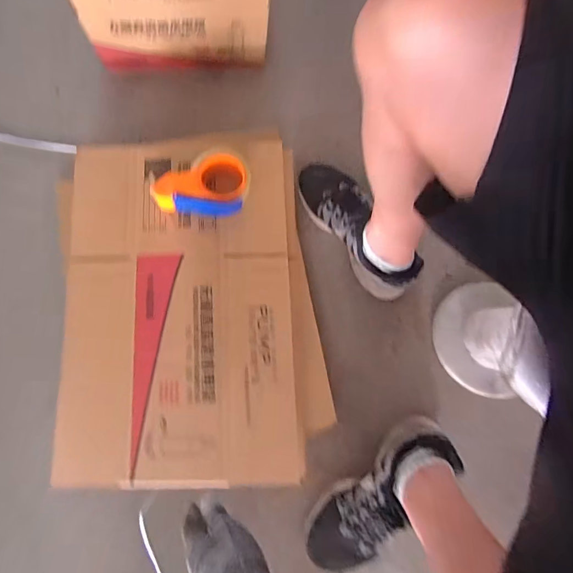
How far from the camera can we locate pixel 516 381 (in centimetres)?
51.9

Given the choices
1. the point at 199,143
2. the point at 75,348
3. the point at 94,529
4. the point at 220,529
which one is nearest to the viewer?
the point at 220,529

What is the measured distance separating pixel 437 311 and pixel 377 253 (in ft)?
0.700

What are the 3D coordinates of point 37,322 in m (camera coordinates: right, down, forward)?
(-0.544, 0.076, 0.734)

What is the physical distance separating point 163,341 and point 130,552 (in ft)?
1.368

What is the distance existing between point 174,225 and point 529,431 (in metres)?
0.736

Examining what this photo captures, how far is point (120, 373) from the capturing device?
55.8cm

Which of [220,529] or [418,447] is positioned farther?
[418,447]

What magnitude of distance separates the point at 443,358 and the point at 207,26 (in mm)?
766

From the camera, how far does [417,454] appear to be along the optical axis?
2.039 feet

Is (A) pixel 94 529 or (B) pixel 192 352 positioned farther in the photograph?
(A) pixel 94 529

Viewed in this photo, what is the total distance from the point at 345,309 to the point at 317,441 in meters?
0.239

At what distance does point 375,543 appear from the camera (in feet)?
2.126

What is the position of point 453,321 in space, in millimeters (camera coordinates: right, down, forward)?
(299, 55, 746)

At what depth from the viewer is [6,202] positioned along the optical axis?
26.94 inches

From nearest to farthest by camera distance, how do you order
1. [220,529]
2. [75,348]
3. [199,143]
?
[220,529] < [75,348] < [199,143]

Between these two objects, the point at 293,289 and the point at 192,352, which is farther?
the point at 293,289

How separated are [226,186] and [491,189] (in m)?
0.408

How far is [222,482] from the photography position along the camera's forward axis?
1.913ft

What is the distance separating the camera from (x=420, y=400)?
0.755 metres

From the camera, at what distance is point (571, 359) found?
43.2 cm

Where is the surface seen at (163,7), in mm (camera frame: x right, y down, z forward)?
(-220, -498, 564)

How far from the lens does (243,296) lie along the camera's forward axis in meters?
0.611
